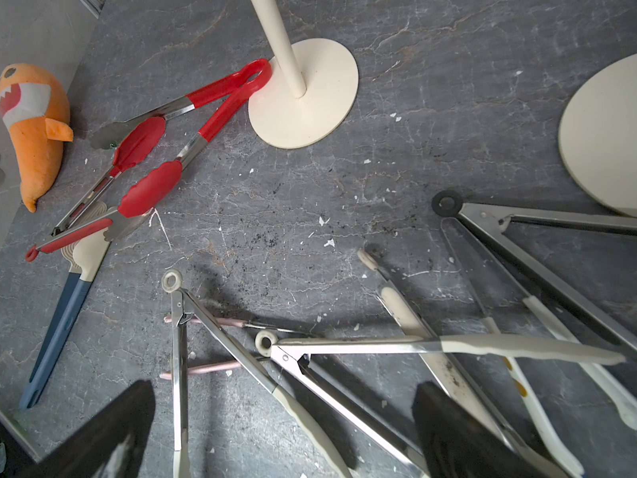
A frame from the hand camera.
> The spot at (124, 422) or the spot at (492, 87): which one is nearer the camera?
The spot at (124, 422) is the nearer one.
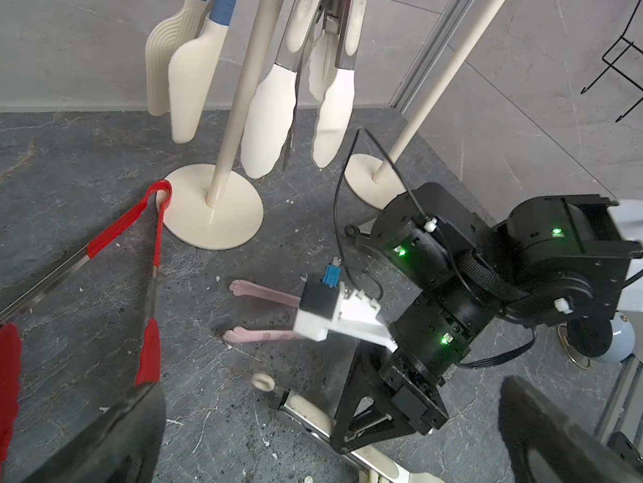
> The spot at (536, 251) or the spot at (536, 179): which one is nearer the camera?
The spot at (536, 251) is the nearer one.
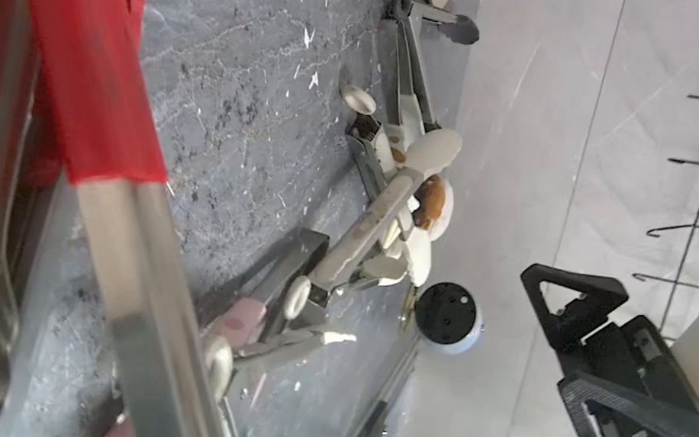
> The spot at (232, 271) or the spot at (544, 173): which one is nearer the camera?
The spot at (232, 271) is the nearer one.
